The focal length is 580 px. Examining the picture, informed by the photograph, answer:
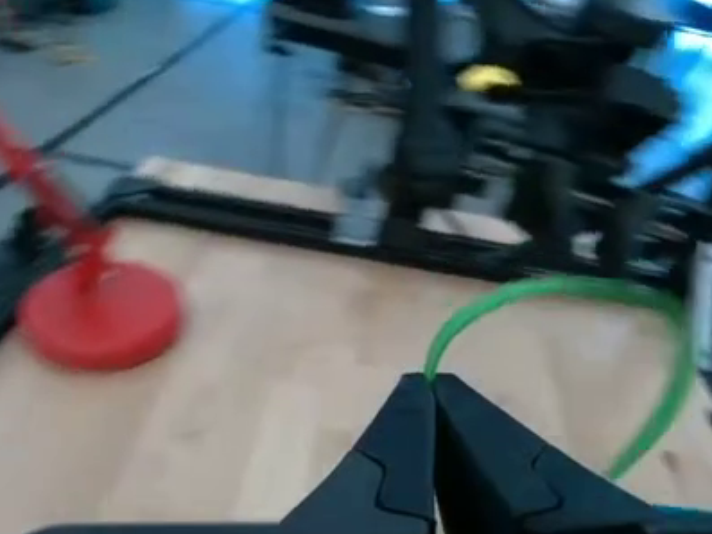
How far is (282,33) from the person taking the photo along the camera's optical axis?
125.3 cm

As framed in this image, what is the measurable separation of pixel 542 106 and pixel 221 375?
359 mm

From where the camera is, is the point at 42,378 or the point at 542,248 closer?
the point at 542,248

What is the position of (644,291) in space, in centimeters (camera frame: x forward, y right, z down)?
(75.6, 38.2, 3.2)

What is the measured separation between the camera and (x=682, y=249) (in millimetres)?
721

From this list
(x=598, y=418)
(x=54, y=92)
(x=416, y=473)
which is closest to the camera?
(x=416, y=473)

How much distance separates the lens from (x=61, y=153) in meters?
2.580

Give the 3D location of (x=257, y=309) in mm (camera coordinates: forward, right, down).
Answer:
(626, -105, 46)

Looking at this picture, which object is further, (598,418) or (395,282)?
(395,282)

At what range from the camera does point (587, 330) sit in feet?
2.261

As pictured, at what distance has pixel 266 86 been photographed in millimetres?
3655

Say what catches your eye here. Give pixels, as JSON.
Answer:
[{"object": "green rubber band", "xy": [569, 287]}]

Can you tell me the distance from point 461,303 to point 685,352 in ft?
0.894

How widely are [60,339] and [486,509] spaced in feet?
1.717

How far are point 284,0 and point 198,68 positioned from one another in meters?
2.733

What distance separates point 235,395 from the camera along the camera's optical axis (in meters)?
0.521

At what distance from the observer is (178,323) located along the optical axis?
1.852 ft

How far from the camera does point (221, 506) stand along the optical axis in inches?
16.81
